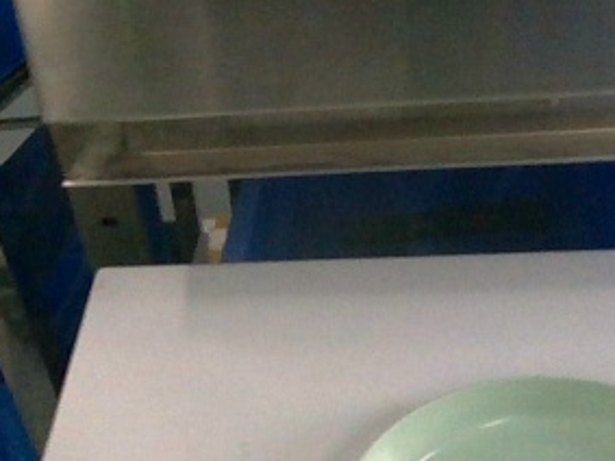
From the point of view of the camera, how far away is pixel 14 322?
0.660m

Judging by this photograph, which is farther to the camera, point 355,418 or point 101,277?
point 101,277

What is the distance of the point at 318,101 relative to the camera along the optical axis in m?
0.403

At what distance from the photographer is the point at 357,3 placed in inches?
14.78

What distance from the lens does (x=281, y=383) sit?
417 mm

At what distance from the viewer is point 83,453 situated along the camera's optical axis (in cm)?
38.9

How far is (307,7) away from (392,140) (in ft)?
0.276

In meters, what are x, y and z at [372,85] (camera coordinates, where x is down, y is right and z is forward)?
(-0.062, 0.027, 0.398)

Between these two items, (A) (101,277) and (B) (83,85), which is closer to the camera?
(B) (83,85)

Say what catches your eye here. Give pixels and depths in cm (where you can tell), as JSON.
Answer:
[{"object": "white table", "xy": [190, 368], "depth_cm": 43.0}, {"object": "steel shelf", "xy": [472, 31]}]

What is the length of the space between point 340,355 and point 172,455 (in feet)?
0.325

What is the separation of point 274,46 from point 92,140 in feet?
0.382

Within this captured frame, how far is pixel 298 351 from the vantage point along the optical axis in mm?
437

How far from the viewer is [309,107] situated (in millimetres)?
405

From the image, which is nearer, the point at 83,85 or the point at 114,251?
the point at 83,85

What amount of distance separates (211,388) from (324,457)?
0.238 ft

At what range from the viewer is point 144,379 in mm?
426

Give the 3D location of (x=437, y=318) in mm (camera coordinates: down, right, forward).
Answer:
(46, 66, 452)
